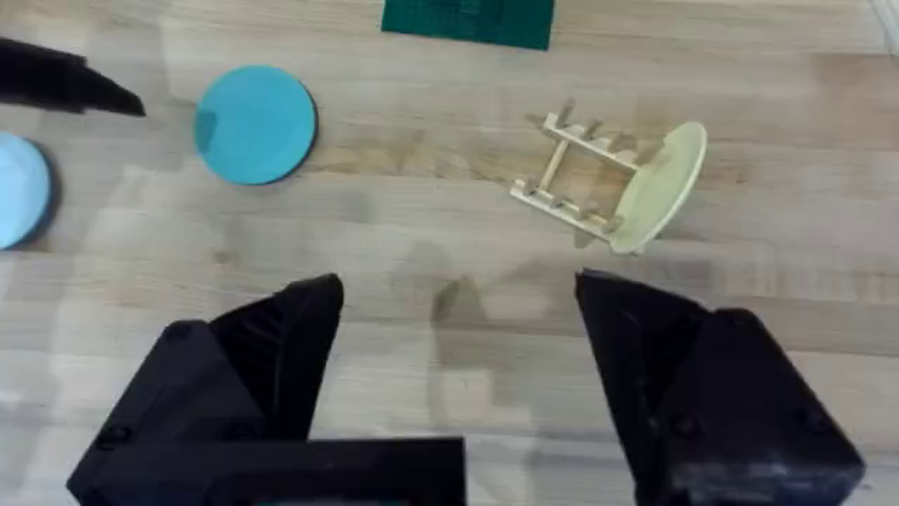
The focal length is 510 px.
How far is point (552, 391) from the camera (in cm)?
44.9
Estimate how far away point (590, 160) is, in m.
0.47
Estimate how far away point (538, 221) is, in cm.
46.6
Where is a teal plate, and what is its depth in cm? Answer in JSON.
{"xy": [254, 121], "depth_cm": 48.5}
